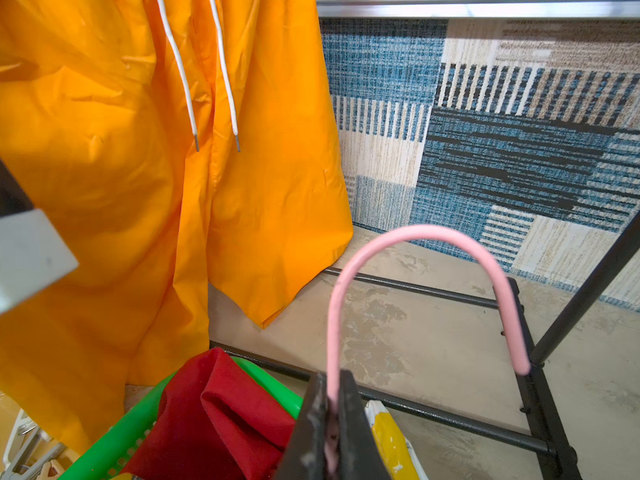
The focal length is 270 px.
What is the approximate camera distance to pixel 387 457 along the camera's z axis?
188 millimetres

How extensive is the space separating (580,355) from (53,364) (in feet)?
2.027

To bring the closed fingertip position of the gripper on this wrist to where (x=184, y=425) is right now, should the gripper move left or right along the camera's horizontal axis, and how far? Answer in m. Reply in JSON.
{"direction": "left", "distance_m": 0.122}

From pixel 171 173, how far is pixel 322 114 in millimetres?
218

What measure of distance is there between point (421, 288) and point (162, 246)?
0.397 m

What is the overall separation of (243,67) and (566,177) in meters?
0.498

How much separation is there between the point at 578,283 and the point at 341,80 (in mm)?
558

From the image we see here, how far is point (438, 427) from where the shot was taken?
30.6 cm

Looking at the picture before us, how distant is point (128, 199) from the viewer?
289 mm

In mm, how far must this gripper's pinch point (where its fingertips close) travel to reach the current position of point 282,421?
175

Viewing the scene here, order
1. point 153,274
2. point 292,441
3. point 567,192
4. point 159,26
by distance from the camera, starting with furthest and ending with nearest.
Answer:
1. point 567,192
2. point 153,274
3. point 159,26
4. point 292,441

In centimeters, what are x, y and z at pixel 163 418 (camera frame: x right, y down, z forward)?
(-13.2, 14.0, 23.5)

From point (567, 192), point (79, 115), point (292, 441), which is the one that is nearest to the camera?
point (292, 441)

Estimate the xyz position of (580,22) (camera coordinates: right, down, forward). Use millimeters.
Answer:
(330, -257, 325)

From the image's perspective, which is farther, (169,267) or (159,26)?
(169,267)

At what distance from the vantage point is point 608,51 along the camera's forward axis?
1.072 ft

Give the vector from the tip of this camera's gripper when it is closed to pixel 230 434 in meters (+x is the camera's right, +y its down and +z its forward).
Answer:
(-0.076, 0.096, 0.126)

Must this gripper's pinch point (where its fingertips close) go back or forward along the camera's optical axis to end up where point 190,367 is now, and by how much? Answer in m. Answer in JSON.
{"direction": "forward", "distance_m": 0.163}

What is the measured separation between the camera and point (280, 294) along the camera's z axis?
442 mm

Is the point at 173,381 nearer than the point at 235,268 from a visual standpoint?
Yes

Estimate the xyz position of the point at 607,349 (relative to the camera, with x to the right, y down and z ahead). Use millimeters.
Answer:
(413, 147, 372)

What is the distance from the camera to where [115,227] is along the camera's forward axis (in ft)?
0.977

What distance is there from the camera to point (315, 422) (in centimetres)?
7.2

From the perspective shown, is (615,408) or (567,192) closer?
(615,408)

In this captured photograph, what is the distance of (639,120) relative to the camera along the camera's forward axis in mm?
343

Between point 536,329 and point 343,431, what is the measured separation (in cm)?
47.3

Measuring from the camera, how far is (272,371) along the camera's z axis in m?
0.364
